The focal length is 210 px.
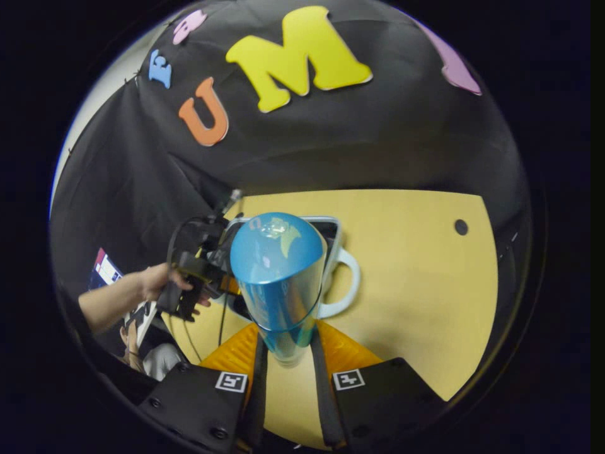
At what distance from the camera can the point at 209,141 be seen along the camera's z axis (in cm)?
60.8

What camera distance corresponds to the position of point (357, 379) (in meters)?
0.061

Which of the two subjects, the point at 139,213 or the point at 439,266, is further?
the point at 139,213

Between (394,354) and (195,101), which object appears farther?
(195,101)

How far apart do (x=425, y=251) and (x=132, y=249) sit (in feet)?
4.505

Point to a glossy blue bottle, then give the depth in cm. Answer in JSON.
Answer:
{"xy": [278, 277], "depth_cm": 6.0}

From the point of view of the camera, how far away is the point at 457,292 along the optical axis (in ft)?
1.092

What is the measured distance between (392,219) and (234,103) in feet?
2.016

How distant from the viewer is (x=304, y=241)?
0.228 ft

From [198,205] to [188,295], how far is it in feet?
2.001

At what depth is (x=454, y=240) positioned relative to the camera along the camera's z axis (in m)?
0.417

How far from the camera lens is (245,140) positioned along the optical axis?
2.076 feet

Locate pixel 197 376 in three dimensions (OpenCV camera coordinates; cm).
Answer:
(-4.3, 7.1, 5.6)

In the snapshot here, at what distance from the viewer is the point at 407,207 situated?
0.549 meters

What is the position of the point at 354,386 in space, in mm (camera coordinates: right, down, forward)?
(23, 70, 56)

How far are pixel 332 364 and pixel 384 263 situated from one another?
0.424 metres

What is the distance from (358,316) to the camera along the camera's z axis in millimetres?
398

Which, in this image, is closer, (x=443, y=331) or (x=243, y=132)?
(x=443, y=331)
